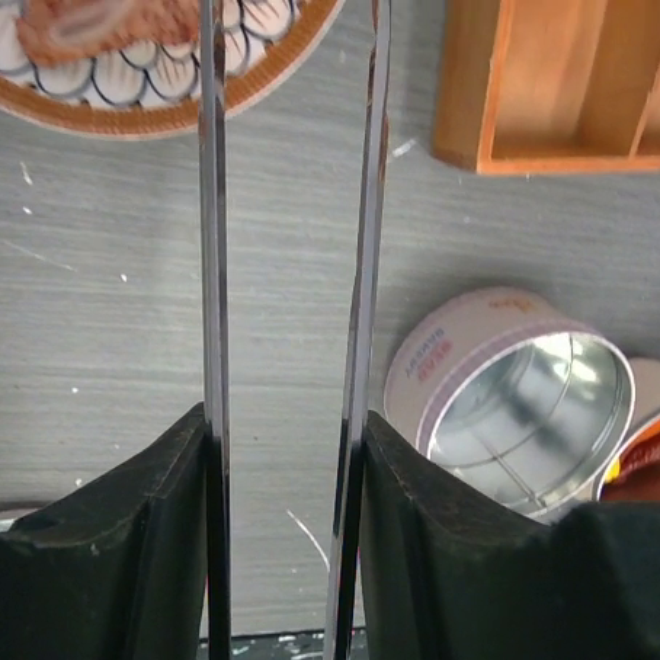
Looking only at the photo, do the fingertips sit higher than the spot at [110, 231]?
No
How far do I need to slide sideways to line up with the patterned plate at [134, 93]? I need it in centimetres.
Left by 6.5 cm
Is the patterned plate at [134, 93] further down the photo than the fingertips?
No
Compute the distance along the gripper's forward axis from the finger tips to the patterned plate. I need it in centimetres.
Approx. 15.7 cm
